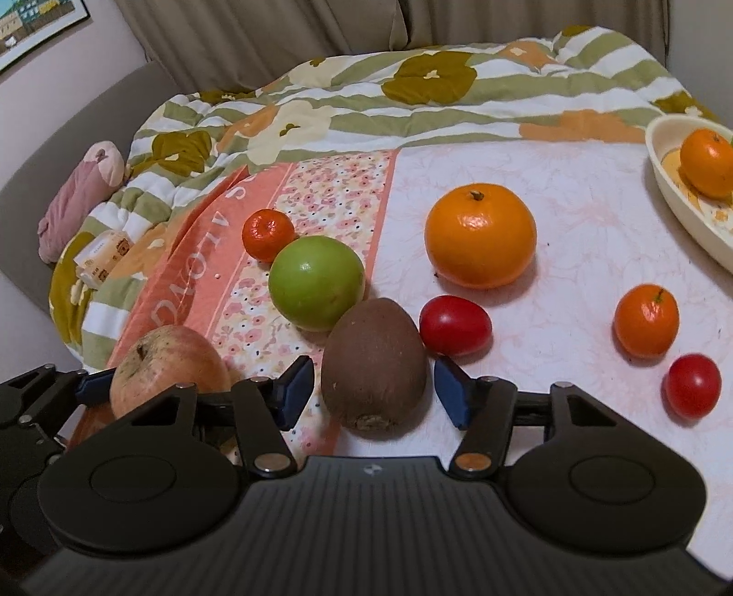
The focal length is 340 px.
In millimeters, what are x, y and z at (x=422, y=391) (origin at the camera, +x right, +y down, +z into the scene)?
(23, 49, 146)

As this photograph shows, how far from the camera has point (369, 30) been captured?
94.0 cm

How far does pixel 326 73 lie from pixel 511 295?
3.771 feet

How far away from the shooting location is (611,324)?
0.496 feet

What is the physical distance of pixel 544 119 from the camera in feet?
1.903

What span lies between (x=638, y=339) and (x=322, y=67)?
1.253 metres

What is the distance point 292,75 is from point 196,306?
1.218 meters

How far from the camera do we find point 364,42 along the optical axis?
3.255 ft

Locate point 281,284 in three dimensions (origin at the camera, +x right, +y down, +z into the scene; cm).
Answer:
(-4.8, 0.2, 18.0)

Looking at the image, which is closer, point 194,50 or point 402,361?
point 402,361

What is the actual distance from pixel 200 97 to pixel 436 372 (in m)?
1.445

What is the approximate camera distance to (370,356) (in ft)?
0.473

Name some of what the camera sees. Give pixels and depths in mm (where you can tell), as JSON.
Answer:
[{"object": "pale pink cloth", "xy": [572, 174], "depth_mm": 224}, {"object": "kiwi", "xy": [374, 358], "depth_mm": 144}, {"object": "oval tomato", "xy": [454, 325], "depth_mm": 155}, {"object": "green apple", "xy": [316, 282], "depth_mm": 173}, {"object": "round tomato", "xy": [692, 386]}, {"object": "large orange", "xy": [480, 241], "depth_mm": 161}]

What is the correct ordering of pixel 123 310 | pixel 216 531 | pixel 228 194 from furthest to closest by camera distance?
pixel 123 310, pixel 228 194, pixel 216 531

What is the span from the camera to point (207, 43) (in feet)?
3.591

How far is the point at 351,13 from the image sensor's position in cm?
89.8

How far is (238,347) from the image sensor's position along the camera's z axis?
0.694ft

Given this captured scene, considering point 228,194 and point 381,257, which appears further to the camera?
point 228,194
